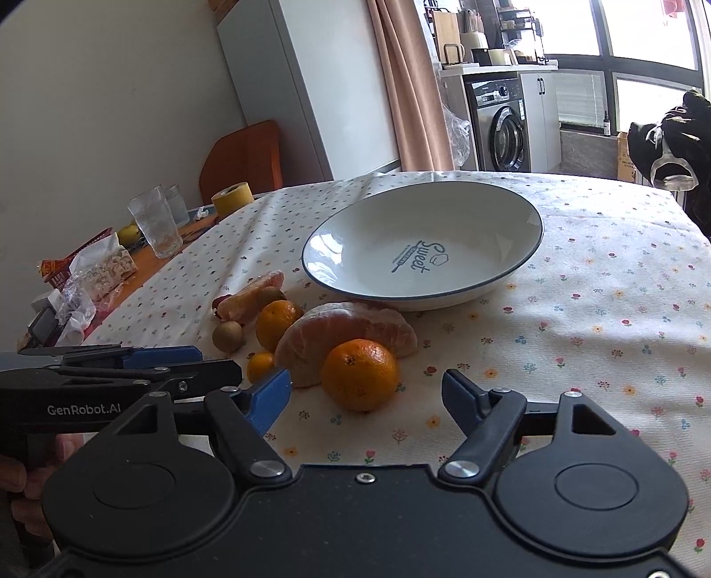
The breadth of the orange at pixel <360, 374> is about 4.1 centimetres.
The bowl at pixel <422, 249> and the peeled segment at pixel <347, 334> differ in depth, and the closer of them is the peeled segment.
